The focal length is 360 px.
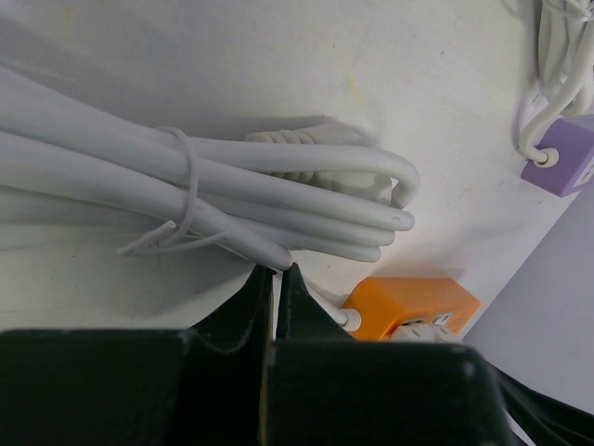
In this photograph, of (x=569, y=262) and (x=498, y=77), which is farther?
(x=569, y=262)

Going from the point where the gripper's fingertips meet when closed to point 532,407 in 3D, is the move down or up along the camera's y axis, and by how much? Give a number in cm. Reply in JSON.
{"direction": "down", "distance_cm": 8.1}

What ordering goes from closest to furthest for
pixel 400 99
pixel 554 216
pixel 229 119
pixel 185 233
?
pixel 185 233 → pixel 229 119 → pixel 400 99 → pixel 554 216

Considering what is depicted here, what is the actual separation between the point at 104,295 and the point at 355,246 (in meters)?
0.08

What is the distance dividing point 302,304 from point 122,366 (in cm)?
6.8

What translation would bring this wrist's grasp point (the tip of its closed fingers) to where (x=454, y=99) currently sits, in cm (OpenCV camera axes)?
(7.8, -7.5, 1.4)

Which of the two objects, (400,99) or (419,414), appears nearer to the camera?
(419,414)

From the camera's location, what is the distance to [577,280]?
501 mm

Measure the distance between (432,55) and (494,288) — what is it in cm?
40.5

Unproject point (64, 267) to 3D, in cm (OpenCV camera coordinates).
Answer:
(-6.5, 1.2, 10.1)

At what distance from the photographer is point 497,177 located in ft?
0.81

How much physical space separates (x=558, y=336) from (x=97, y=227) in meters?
0.63

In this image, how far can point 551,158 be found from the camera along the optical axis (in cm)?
25.0

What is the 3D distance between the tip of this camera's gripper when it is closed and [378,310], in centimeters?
8.8

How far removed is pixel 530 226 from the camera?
0.38m

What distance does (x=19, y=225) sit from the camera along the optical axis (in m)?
0.09

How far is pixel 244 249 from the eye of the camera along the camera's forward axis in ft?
0.31

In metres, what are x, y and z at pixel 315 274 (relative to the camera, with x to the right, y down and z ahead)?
(0.010, 0.025, 0.183)

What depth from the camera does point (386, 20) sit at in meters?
0.12

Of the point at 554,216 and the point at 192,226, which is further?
the point at 554,216

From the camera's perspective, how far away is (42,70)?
7.3 centimetres

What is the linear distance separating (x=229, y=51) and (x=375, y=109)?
0.07 metres

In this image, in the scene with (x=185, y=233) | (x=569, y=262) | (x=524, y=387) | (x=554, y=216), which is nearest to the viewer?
(x=185, y=233)

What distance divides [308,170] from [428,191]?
0.417 ft

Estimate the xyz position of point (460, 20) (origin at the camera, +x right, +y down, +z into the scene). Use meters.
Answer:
(0.063, -0.077, 0.136)

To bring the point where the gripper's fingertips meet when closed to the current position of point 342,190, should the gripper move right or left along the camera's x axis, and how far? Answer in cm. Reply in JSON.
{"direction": "right", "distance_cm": 2.0}

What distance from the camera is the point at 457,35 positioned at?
140mm
